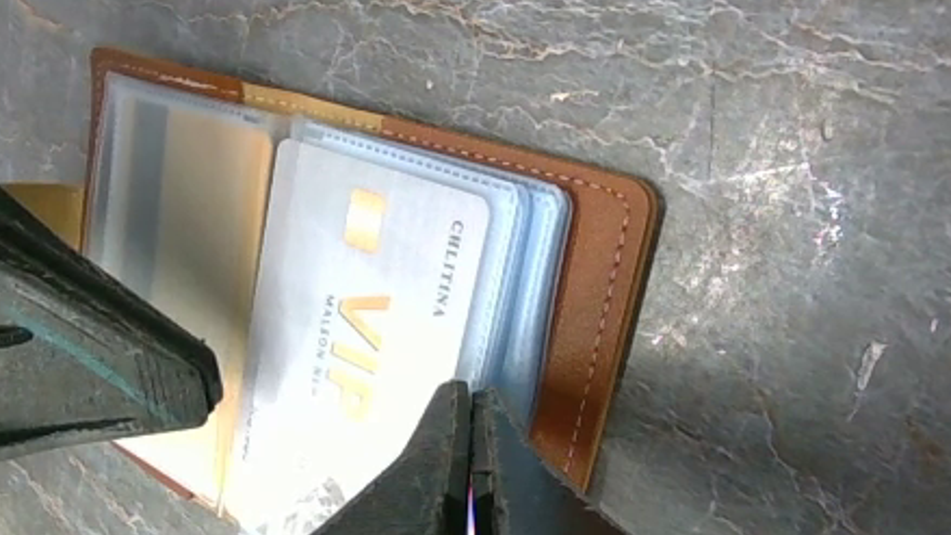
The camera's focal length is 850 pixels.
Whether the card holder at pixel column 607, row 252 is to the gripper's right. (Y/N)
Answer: Y.
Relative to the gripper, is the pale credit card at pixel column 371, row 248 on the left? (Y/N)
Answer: Y.
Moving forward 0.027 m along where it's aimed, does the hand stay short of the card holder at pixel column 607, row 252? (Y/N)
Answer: N.
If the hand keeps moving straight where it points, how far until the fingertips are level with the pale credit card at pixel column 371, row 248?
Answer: ~2.9 cm.
